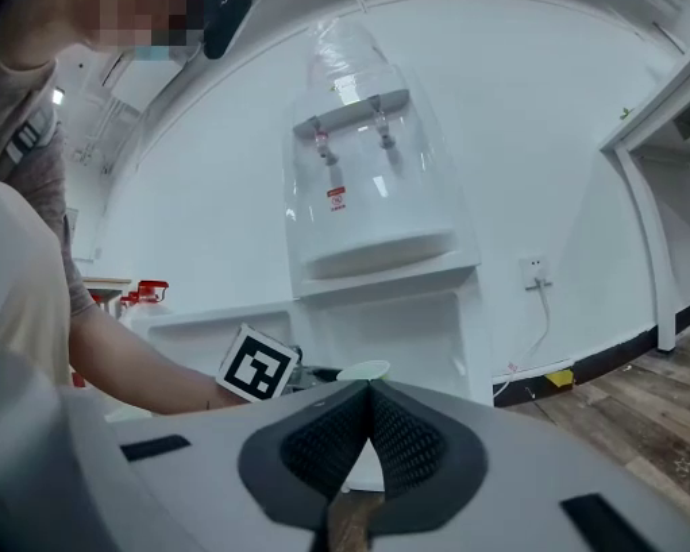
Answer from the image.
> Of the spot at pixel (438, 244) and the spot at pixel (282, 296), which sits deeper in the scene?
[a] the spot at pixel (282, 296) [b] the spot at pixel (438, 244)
[a]
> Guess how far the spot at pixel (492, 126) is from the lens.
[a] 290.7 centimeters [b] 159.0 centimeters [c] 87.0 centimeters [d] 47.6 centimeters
[d]
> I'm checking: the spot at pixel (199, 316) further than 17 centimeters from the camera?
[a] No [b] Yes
[b]
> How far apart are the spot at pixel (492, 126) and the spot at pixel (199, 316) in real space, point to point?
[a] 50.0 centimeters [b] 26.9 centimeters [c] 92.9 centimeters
[c]
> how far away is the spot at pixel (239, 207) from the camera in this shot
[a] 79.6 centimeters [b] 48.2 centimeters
[a]
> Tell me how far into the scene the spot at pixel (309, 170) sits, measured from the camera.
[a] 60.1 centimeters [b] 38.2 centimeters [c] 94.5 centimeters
[b]
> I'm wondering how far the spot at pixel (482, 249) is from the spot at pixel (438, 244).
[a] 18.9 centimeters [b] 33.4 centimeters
[b]
